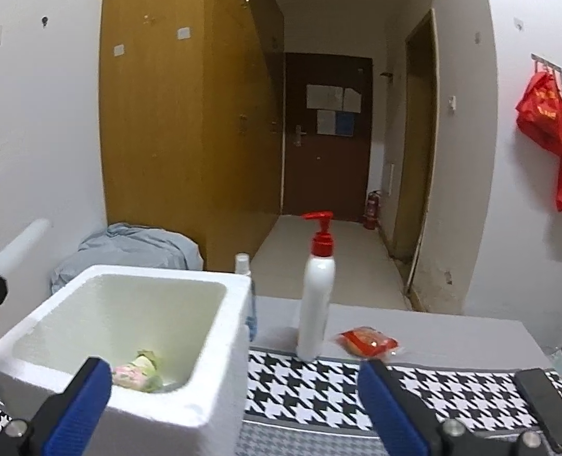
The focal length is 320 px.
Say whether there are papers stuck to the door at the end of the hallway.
Yes, there are
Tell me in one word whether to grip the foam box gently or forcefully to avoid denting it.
Gently
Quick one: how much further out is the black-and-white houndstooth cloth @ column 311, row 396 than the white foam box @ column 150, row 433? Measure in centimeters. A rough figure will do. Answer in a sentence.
How much farther the black-and-white houndstooth cloth @ column 311, row 396 is than the white foam box @ column 150, row 433 from the camera: 22 cm.
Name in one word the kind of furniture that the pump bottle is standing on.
Table
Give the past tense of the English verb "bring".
Brought
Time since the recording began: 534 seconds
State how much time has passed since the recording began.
534 seconds
